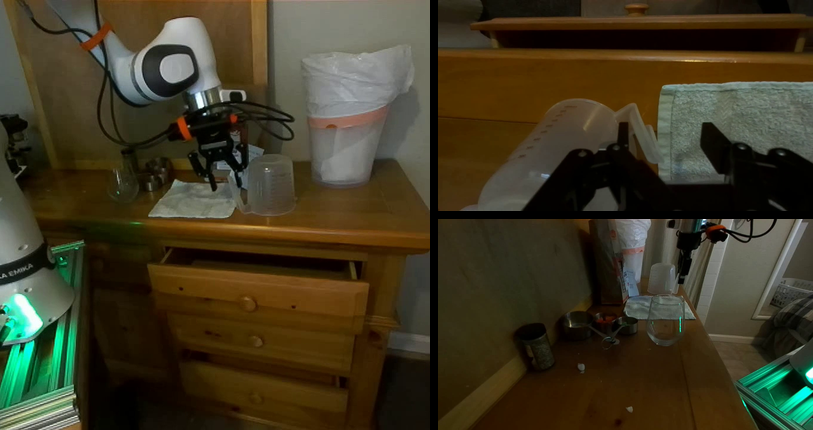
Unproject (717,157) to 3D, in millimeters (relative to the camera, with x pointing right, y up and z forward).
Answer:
(58, -33, 137)

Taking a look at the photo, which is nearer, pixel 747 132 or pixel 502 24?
pixel 747 132

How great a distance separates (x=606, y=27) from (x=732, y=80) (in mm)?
215

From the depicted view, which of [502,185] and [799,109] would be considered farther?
[799,109]

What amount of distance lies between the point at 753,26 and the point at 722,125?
0.188 m

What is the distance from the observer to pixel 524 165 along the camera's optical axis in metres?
0.144

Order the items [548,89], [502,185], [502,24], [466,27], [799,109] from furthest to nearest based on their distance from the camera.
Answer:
[466,27], [502,24], [548,89], [799,109], [502,185]

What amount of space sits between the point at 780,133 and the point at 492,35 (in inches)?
17.23

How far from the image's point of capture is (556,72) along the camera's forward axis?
0.775 feet

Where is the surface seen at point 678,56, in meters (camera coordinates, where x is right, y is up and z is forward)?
(0.051, 0.049, 0.211)

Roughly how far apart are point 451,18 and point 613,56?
1.217 meters

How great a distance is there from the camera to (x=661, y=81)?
0.722ft

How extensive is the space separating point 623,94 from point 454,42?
1230 millimetres

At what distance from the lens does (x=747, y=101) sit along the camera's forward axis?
0.203 m

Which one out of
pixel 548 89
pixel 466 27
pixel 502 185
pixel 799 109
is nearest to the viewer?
pixel 502 185

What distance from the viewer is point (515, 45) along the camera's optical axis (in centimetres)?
39.5

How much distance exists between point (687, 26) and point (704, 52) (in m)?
0.134

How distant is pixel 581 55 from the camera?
22.8 centimetres

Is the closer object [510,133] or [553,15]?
[510,133]

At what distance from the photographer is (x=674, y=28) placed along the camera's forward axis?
1.134 ft

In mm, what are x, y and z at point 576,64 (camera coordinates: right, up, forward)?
(-53, 46, 229)

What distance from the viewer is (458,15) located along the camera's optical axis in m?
1.055

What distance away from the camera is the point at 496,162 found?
0.300m
